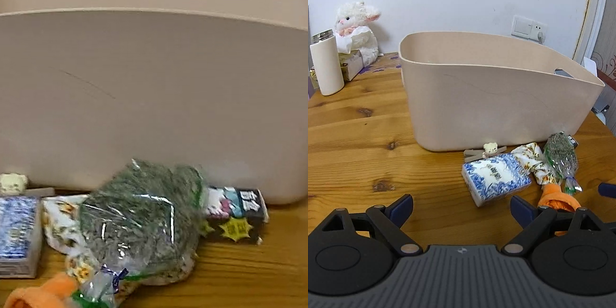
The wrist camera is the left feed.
- closer to camera: the dark printed packet at [235, 210] or the point at [259, 44]?
- The point at [259, 44]
- The point at [242, 246] — depth? Roughly is fine. Don't use digits.
- Twenty-one centimetres
- What distance separates the point at [99, 127] from the camera? Roughly is fine. Don't use digits.
- Twenty centimetres
- Could you figure out which of the point at [116, 206] and the point at [255, 137] is farther away?
- The point at [255, 137]
